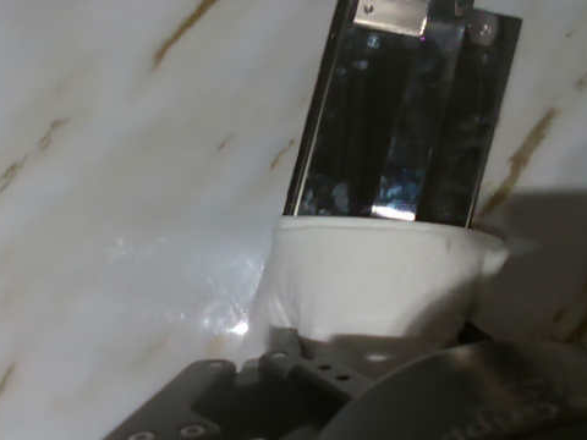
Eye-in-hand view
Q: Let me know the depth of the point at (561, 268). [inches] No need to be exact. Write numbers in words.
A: twelve inches
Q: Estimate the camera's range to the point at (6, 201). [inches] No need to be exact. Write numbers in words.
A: fourteen inches
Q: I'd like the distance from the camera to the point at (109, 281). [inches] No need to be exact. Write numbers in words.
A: thirteen inches
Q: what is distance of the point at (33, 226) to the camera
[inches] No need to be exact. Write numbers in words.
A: thirteen inches
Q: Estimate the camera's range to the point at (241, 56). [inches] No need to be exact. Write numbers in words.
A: thirteen inches
